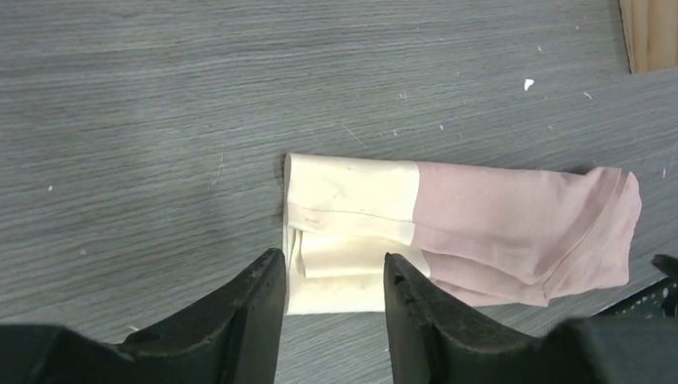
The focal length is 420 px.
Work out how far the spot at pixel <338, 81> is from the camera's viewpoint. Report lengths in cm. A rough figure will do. 23
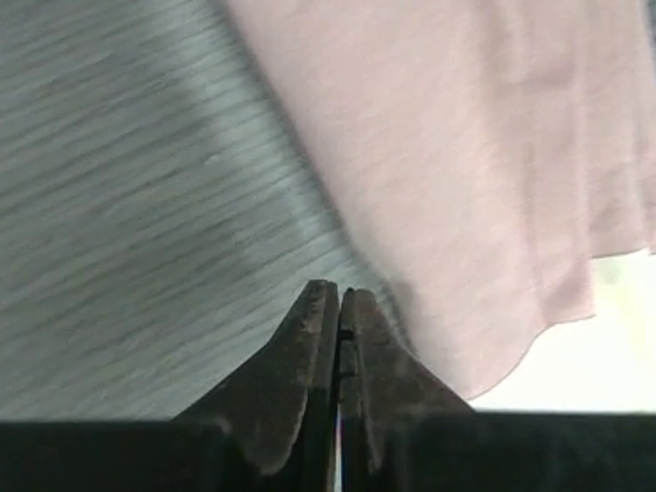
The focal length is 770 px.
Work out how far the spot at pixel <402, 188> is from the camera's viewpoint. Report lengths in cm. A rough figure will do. 17
